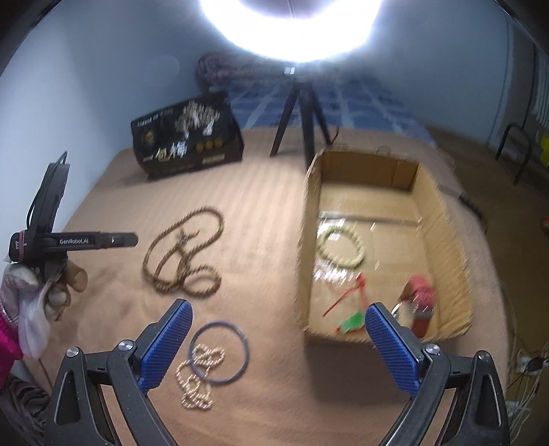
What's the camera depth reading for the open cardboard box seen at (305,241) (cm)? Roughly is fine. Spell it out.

twenty-two centimetres

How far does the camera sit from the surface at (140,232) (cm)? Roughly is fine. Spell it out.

thirty-four centimetres

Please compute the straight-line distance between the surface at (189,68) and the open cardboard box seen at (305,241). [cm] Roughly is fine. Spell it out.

one hundred sixteen centimetres

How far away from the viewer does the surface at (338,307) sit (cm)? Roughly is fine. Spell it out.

twenty-one centimetres

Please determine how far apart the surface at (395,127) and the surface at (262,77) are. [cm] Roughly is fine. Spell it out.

seventy-four centimetres

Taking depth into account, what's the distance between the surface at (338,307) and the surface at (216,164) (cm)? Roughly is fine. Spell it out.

thirty-six centimetres

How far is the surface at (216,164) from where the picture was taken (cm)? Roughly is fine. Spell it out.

forty-three centimetres

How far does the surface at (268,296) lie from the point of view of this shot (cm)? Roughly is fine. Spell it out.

twenty-three centimetres

